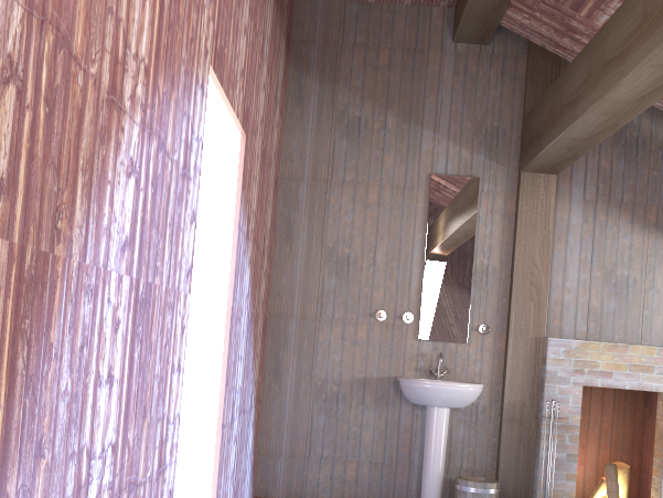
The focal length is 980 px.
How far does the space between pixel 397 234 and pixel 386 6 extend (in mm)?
1666

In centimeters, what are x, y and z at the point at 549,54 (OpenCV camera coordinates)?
(155, -138, 711)

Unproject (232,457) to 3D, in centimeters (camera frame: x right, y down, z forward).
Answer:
(-55, 115, 533)

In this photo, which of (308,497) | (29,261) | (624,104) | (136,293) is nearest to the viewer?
(29,261)

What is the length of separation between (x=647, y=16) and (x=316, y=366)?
3572 millimetres

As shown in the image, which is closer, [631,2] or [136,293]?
[136,293]

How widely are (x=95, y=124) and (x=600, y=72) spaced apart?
3474 mm

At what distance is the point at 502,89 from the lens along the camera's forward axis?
719 cm

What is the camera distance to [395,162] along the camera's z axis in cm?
714

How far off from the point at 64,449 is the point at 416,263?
5150 mm

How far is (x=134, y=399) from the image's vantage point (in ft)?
8.96

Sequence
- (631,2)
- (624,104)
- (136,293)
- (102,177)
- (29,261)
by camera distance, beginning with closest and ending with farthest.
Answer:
1. (29,261)
2. (102,177)
3. (136,293)
4. (631,2)
5. (624,104)

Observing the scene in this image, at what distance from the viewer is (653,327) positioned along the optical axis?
7.03 meters

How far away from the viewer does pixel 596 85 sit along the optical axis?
16.7 ft

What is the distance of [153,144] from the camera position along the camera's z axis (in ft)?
9.09

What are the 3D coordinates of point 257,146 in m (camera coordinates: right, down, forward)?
(-0.41, -0.57, 5.48)

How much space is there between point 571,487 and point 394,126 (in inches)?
112

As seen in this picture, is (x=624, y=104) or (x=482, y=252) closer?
(x=624, y=104)

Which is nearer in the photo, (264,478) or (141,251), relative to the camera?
(141,251)

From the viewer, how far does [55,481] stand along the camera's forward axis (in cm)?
202

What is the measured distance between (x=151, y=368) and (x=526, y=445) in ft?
14.7

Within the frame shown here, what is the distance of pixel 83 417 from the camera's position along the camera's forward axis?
7.24ft

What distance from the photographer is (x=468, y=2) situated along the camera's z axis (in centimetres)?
639
